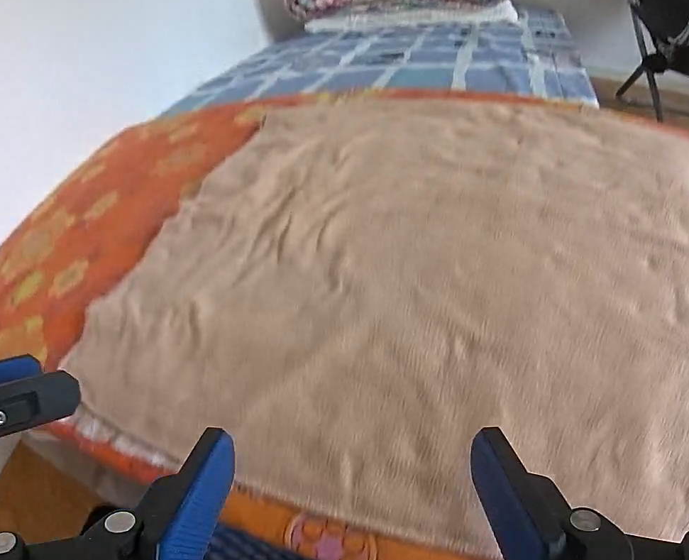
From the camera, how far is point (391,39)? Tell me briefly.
Around 107.4 cm.

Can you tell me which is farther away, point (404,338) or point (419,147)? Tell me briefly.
Farther: point (419,147)

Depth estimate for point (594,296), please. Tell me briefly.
Estimated at 27.7 cm.

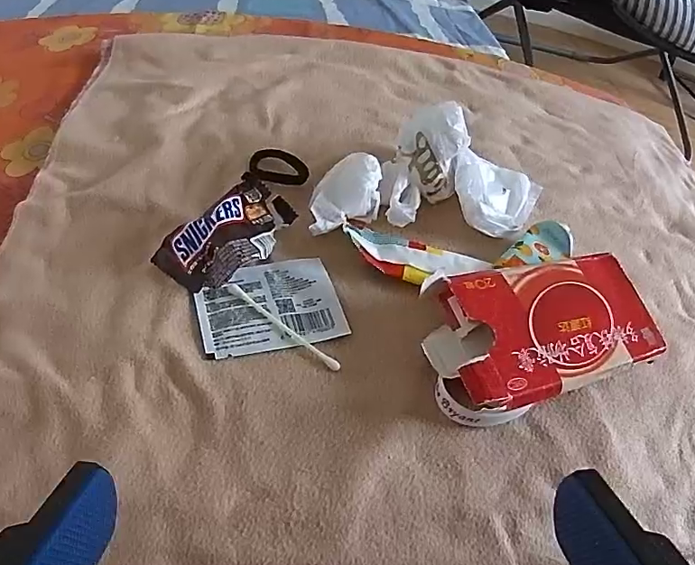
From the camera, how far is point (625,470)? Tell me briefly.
Around 27.4 cm.

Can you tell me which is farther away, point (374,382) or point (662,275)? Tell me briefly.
Farther: point (662,275)

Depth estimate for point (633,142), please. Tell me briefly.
Estimated at 55.5 cm.

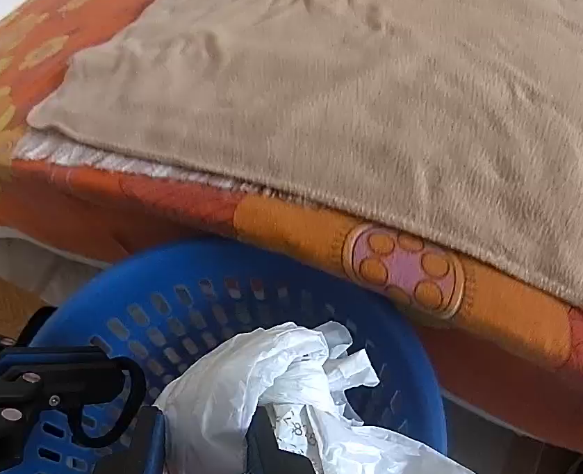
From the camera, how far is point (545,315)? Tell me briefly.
Around 15.4 cm.

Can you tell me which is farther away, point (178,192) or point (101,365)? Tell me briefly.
Farther: point (178,192)

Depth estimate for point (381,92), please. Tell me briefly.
Estimated at 22.7 cm.

